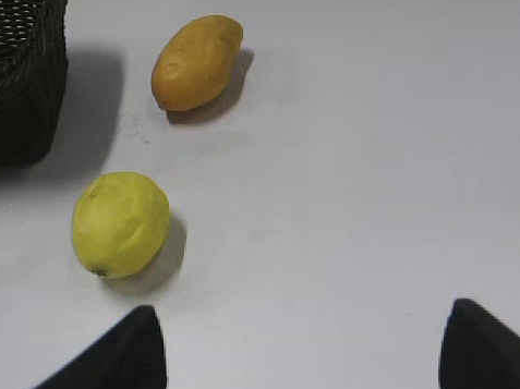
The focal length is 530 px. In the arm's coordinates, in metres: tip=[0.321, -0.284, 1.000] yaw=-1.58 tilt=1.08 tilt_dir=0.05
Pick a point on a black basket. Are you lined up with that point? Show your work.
Black basket: pixel (14, 64)
Going straight down, the gripper lands: below the image
Offset right in the image ≈ -0.217 m
Offset up in the image ≈ 0.285 m
Image right, in the arm's axes = (cos(yaw), sin(yaw)) = (cos(-1.58), sin(-1.58)) = (-0.009, -1.000)
Image up, in the arm's axes = (-sin(yaw), cos(yaw)) = (1.000, -0.009)
Move = offset right · image right + offset up · image up = -0.217 · (-0.009, -1.000) + 0.285 · (1.000, -0.009) = (0.287, 0.214) m
New position = tip + move = (0.321, -0.284) + (0.287, 0.214) = (0.608, -0.070) m
Length of the move = √(0.287² + 0.214²) = 0.358 m
Lined up (within 0.02 m)? 0.358 ≥ 0.02, so no
